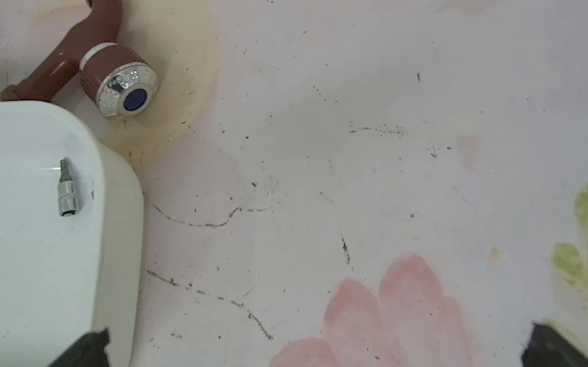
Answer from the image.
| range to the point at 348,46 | 26.7 centimeters |
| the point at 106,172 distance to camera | 21.4 centimeters |
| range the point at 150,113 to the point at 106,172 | 8.0 centimeters |
